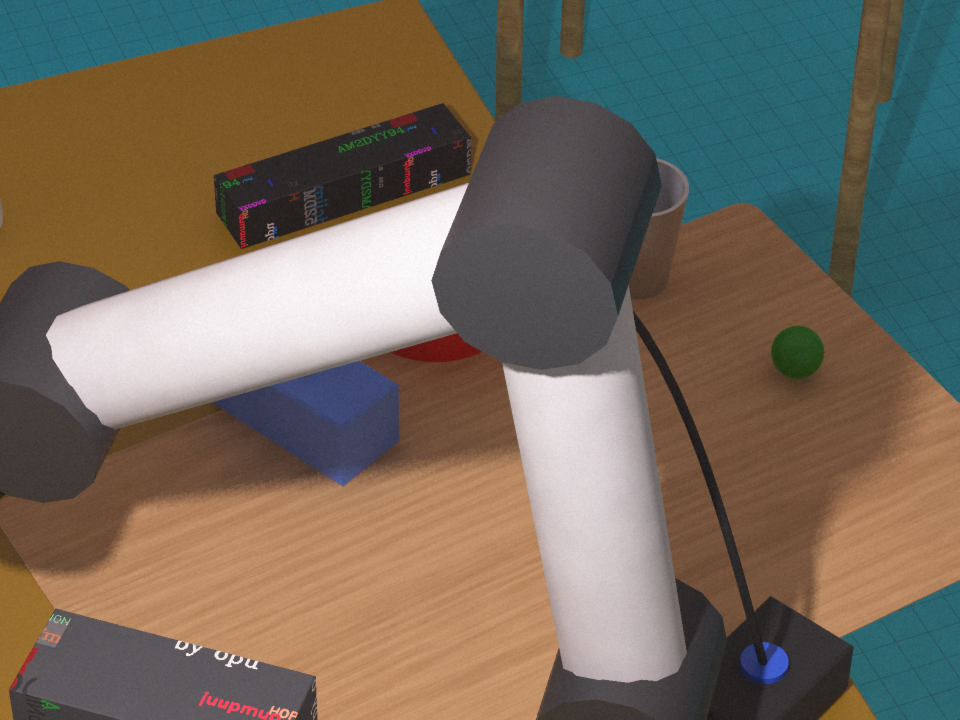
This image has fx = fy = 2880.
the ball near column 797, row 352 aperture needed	0.04 m
